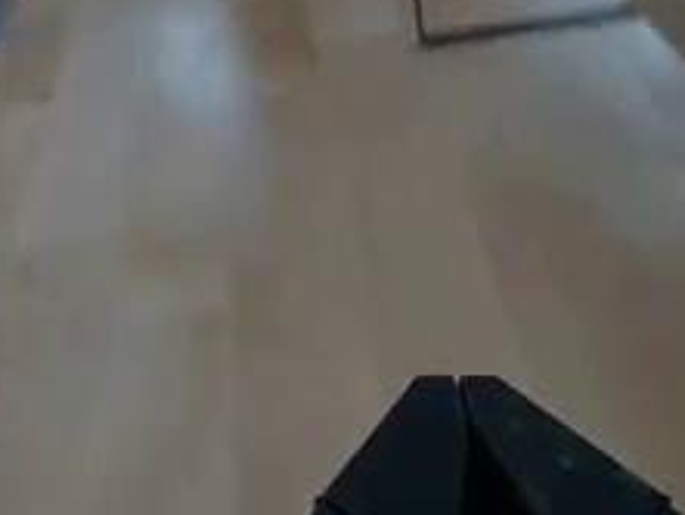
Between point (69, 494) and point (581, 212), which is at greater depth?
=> point (581, 212)
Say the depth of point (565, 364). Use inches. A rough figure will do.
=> 12
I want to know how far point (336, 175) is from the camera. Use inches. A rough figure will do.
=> 16
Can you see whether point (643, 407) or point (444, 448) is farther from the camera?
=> point (643, 407)
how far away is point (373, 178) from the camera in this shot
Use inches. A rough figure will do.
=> 15
